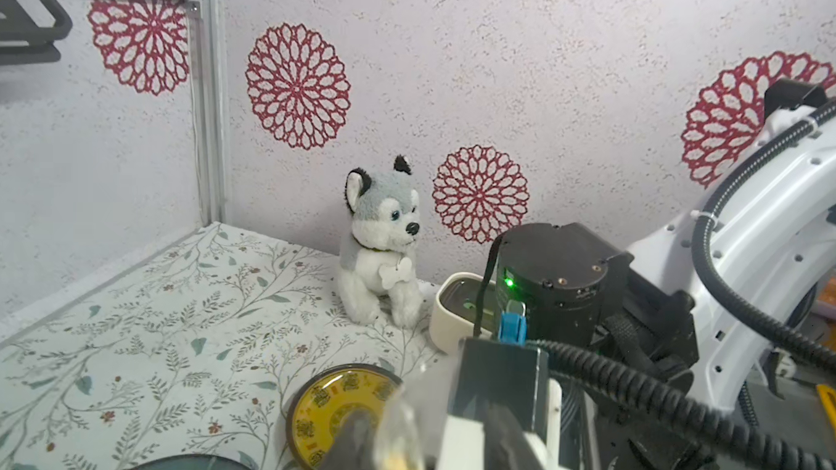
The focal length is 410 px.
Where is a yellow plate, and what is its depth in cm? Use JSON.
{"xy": [346, 388], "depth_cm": 52.7}
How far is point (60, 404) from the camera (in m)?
0.450
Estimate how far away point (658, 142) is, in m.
0.634
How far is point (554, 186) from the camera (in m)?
0.695
